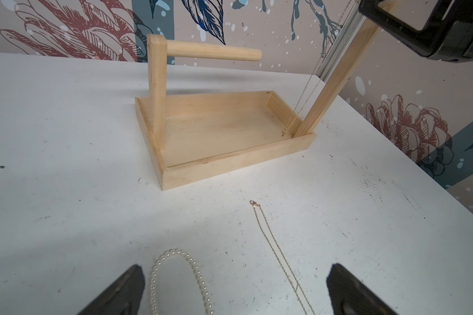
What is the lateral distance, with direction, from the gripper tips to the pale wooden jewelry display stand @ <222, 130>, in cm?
Left by 2.3 centimeters.
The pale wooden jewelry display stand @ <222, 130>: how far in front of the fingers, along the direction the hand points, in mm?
292 millimeters.
